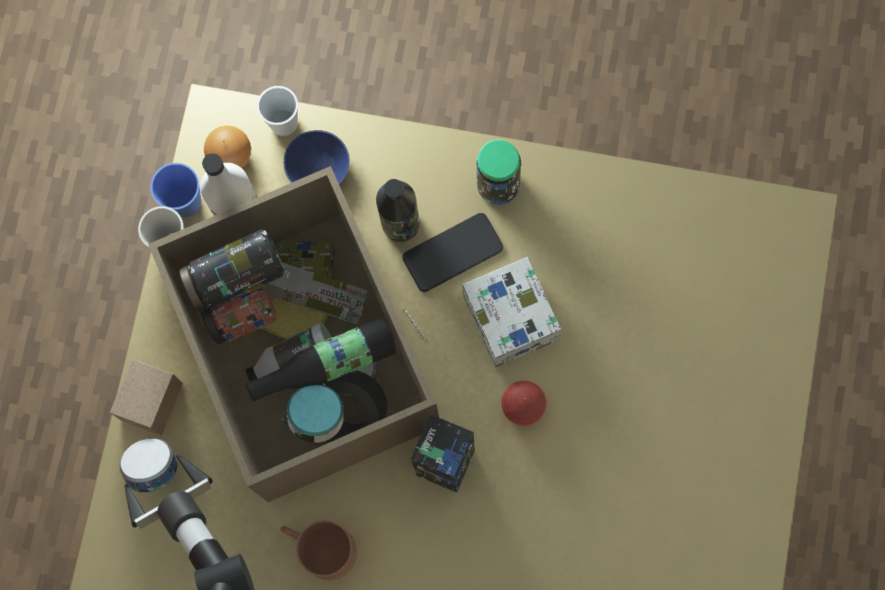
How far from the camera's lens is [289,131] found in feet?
8.625

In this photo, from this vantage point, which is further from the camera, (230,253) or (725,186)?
(725,186)

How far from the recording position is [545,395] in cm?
249.7

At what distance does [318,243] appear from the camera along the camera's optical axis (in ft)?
8.412

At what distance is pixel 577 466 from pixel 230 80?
130.4cm

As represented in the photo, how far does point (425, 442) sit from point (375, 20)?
4.391ft

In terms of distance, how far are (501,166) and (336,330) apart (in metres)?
0.380

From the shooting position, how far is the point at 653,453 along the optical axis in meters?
2.510

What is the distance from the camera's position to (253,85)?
3357mm

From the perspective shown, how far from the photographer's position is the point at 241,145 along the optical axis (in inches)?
101.74

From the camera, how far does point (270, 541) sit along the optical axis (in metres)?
2.495

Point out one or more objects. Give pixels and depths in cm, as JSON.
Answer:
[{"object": "can", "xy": [147, 465], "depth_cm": 243.0}, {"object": "jar", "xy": [232, 271], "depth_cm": 235.8}]

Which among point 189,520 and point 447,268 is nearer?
point 189,520

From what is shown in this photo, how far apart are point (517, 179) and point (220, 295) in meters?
0.514

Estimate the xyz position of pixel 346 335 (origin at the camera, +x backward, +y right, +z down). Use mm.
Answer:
(-2420, -148, 61)

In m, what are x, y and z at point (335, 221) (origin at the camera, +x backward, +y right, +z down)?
(-2.611, -0.177, -0.121)

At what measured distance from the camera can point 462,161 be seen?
2.632 metres
